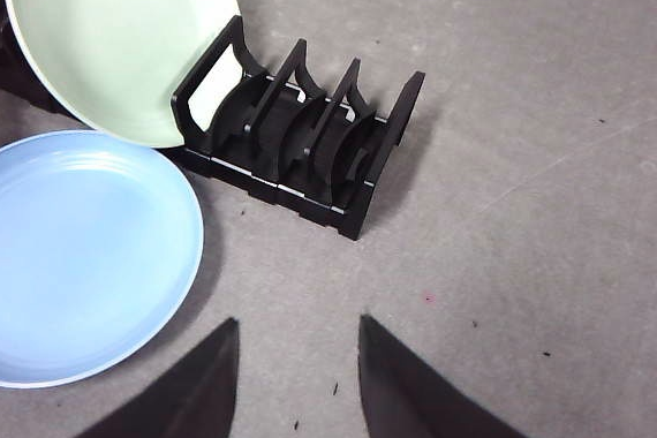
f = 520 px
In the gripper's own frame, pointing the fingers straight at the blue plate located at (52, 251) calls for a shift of 18.1 cm left and 9.6 cm down.
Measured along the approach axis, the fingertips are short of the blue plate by 24.4 cm.
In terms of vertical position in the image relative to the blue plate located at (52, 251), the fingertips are further down.
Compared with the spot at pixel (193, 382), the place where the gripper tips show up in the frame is higher.
